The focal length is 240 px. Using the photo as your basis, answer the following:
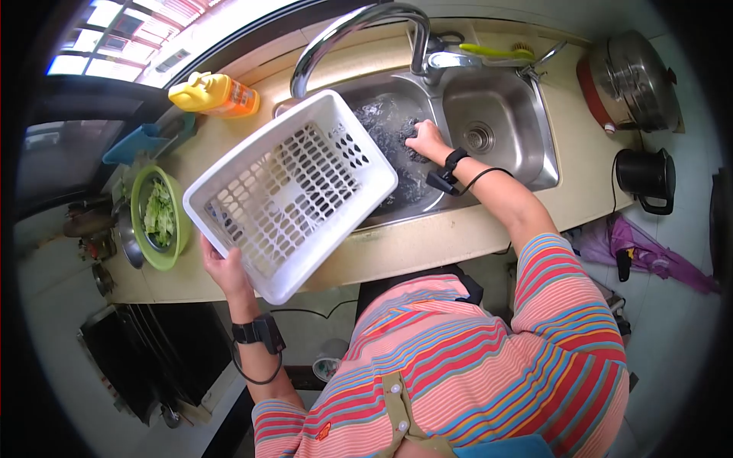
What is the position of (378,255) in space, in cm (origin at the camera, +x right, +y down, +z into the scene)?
(1.6, 6.4, 55.9)

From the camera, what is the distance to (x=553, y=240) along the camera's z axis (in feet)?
0.75

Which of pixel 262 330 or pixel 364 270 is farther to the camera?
pixel 364 270

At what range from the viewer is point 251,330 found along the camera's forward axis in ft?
1.05

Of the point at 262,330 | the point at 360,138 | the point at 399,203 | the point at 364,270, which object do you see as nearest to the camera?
the point at 262,330

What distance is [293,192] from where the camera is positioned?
1.731 ft

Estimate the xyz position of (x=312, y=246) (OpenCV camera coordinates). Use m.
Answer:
(-0.138, 0.042, 0.530)

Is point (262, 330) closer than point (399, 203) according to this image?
Yes

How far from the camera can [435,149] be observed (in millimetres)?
454

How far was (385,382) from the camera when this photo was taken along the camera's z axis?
21.7 centimetres

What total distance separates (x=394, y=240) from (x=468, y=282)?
0.649 feet

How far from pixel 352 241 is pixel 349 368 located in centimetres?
32.5

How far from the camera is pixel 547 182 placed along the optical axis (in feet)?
1.65

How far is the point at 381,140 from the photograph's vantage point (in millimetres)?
619

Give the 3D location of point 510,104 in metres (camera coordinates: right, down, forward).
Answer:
(0.435, -0.390, 0.563)

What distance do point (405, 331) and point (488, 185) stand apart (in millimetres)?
262

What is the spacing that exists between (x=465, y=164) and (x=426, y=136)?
121mm

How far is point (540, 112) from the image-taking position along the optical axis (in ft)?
1.53

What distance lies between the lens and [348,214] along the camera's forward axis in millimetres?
588

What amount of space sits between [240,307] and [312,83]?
0.51 m

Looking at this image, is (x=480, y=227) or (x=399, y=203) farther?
(x=399, y=203)

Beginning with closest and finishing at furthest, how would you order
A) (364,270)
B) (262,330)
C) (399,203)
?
(262,330) → (364,270) → (399,203)

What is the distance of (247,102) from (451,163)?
47.1 centimetres
